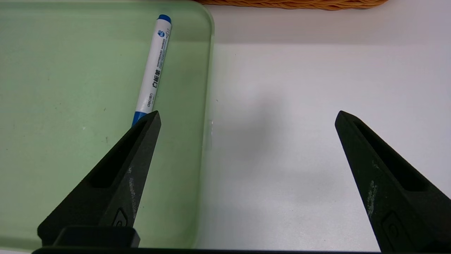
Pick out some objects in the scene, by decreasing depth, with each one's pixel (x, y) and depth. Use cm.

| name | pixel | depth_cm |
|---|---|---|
| green plastic tray | [71, 73] | 26.5 |
| white whiteboard marker | [156, 54] | 24.1 |

